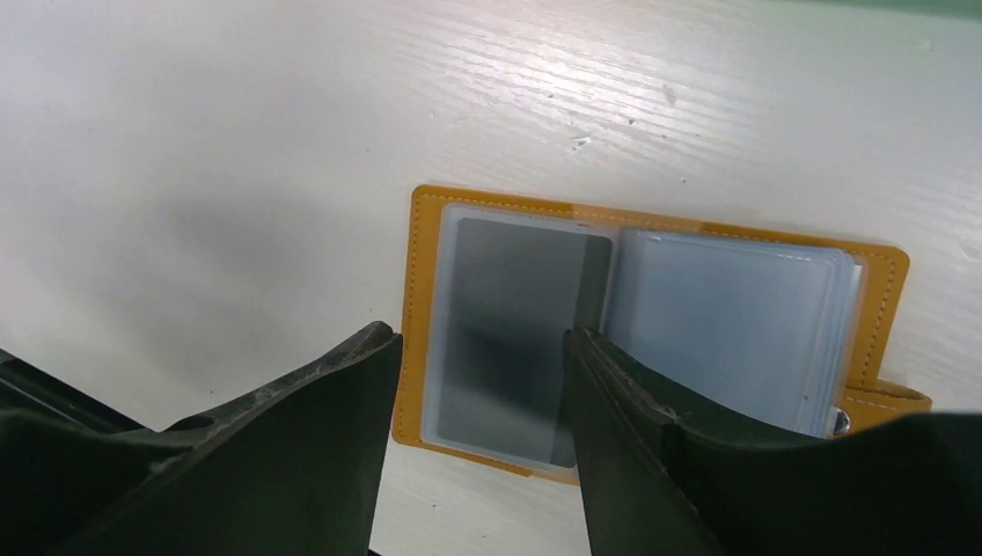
Along where the gripper points, the separation between its tips and the card holder at column 522, row 265 is 3.7 cm.
For the fingers to line up with the card holder at column 522, row 265, the hand should shift 1.5 cm to the right.
